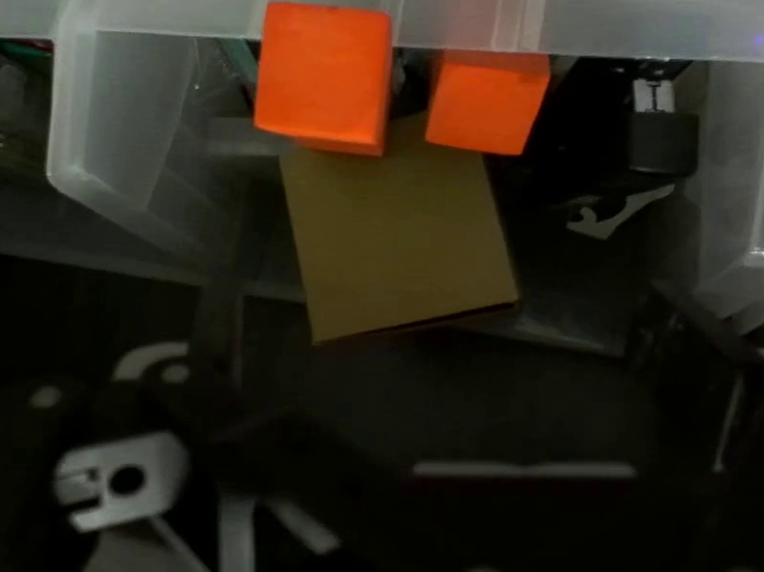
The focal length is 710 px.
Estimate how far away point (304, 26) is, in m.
0.202
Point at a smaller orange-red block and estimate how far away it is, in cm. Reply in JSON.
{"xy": [489, 104], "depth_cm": 25.2}
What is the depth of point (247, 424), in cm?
9.4
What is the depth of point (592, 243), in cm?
43.4
